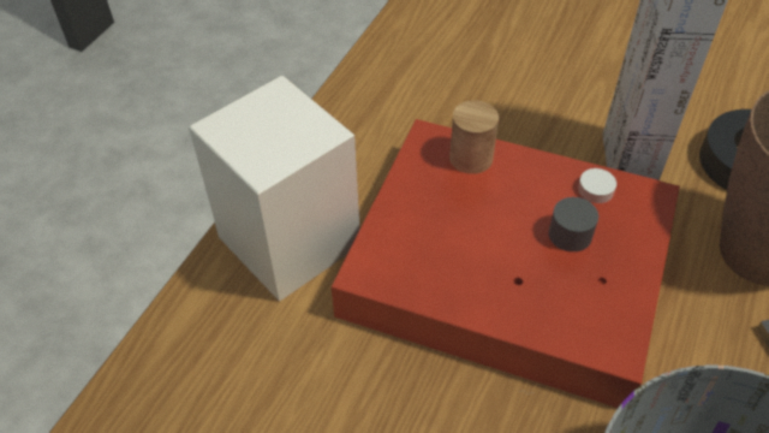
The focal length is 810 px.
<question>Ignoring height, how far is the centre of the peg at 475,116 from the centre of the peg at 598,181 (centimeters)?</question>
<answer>8cm</answer>
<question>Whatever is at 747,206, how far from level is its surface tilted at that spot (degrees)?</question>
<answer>83 degrees</answer>
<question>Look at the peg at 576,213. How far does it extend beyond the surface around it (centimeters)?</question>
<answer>2cm</answer>
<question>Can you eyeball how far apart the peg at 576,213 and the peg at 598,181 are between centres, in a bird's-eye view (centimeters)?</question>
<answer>4cm</answer>
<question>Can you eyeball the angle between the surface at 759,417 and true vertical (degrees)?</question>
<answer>4 degrees</answer>
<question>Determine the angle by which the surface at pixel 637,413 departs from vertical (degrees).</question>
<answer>4 degrees</answer>
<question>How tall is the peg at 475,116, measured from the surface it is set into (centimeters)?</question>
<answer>4cm</answer>
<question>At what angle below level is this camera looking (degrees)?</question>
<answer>51 degrees</answer>
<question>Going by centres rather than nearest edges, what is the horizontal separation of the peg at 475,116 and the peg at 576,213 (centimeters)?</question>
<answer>8cm</answer>
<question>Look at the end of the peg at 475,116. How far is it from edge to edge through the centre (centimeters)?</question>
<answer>3cm</answer>
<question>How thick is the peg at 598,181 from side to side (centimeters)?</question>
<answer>2cm</answer>
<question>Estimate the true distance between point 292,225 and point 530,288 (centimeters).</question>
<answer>14cm</answer>
